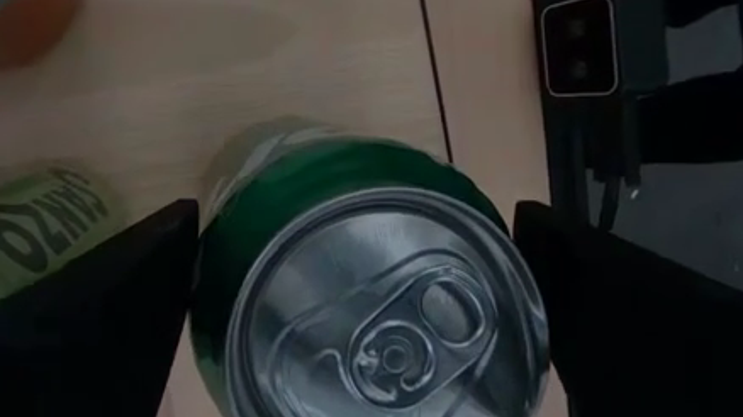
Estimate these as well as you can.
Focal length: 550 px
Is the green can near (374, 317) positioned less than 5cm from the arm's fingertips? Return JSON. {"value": true}
